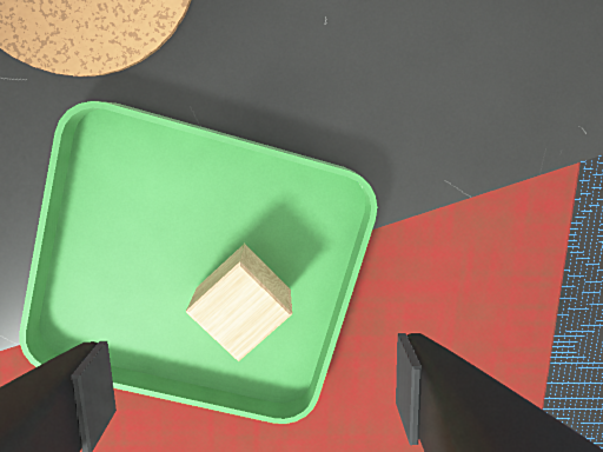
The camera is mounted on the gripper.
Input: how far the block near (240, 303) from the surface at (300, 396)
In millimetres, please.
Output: 75
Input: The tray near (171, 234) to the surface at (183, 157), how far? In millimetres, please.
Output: 36
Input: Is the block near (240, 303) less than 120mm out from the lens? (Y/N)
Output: N.
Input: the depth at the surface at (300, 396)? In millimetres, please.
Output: 253
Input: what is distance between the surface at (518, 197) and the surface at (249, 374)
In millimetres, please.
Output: 157
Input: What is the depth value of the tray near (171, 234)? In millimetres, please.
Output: 232
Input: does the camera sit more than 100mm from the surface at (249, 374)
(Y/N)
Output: Y.
